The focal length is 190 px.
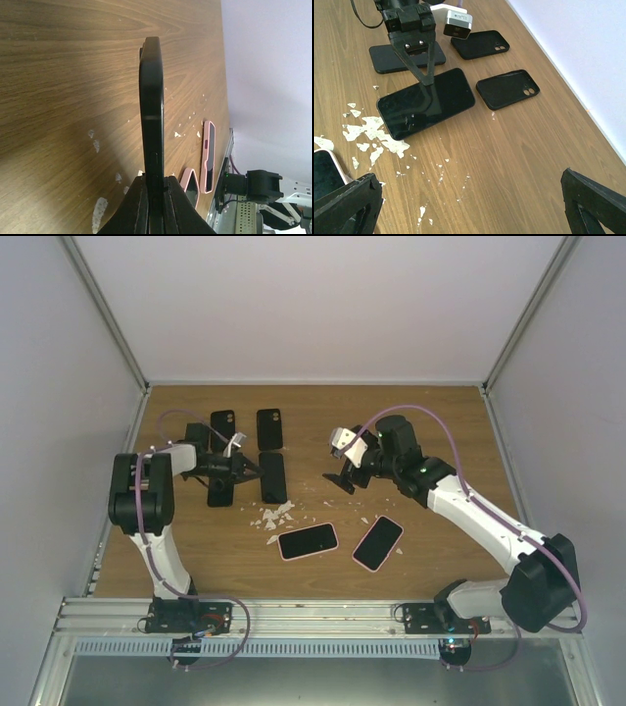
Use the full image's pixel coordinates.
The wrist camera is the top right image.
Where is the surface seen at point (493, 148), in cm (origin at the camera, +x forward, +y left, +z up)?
(35.5, -4.2, -5.7)

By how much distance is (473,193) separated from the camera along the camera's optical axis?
305mm

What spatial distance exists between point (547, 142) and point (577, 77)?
0.235m

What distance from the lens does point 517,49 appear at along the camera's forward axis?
0.529 metres

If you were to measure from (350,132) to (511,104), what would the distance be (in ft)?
1.016

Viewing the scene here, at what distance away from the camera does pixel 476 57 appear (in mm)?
460

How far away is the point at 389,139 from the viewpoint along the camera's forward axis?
0.309 metres

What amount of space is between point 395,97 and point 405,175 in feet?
0.393

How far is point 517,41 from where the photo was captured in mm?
551

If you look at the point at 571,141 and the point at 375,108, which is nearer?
the point at 375,108

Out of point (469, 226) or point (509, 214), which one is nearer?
point (469, 226)

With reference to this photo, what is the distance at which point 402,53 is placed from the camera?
0.271 metres

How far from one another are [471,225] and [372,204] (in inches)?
9.18

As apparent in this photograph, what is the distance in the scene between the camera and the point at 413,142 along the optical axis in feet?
1.044

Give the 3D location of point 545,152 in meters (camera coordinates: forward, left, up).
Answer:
(0.384, -0.151, -0.070)

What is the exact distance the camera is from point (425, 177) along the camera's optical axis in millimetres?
296

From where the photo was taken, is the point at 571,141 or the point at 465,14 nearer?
the point at 465,14
